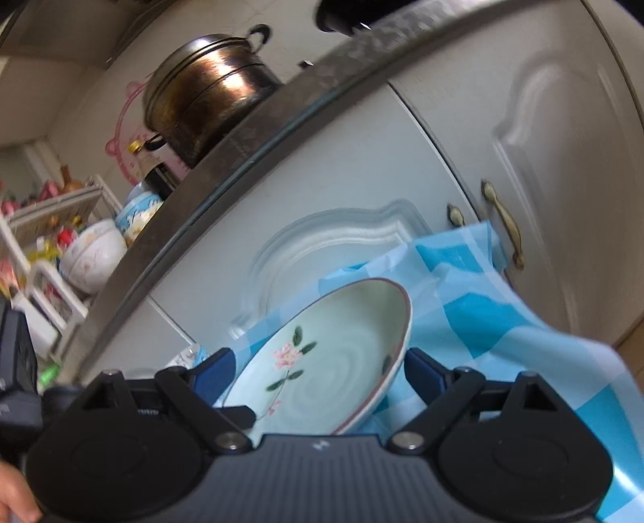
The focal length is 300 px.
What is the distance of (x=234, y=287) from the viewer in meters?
0.341

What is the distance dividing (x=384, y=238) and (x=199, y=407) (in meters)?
0.269

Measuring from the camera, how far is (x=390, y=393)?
0.141 meters

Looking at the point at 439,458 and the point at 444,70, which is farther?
the point at 444,70

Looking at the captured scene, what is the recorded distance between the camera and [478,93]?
234 millimetres

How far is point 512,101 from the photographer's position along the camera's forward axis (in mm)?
234

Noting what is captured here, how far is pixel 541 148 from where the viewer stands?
0.824ft

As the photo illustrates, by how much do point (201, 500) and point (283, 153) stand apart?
286 millimetres

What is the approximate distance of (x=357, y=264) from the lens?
0.311m

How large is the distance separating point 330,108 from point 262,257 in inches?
6.77

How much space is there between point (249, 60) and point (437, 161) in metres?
0.373

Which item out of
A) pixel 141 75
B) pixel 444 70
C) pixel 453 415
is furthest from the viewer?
pixel 141 75

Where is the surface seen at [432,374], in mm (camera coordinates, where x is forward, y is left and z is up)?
(98, -40, -33)

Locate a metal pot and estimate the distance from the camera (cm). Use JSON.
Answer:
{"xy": [213, 93], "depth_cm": 37.6}

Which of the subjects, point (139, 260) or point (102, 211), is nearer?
point (139, 260)

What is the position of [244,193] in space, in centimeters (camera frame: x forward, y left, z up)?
(29.5, 7.9, 9.0)

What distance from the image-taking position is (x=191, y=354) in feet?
1.034

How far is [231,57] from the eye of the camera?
1.241ft

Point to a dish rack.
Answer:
[52, 257]
